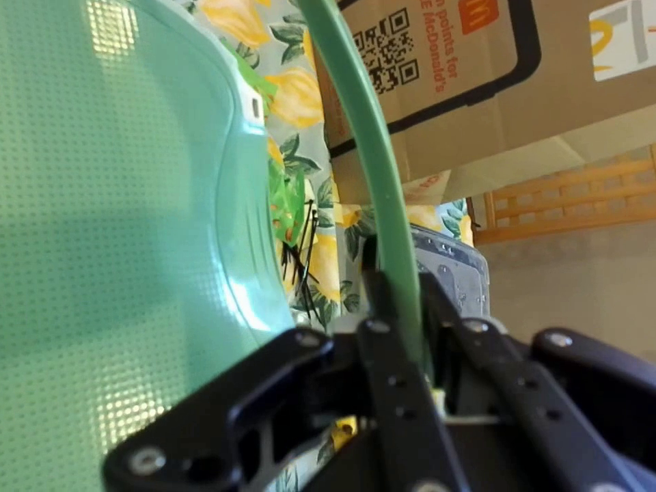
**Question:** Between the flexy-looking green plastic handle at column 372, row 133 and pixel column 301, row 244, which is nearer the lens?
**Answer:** The flexy-looking green plastic handle at column 372, row 133

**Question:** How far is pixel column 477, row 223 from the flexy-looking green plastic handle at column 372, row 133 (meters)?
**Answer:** Around 1.269 meters

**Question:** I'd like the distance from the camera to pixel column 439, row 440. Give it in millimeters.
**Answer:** Around 80 millimeters

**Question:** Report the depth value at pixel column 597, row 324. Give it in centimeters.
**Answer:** Around 139.4 centimeters

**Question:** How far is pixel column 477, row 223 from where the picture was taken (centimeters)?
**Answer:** Around 135.1 centimeters

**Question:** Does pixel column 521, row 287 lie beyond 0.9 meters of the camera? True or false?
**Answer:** True

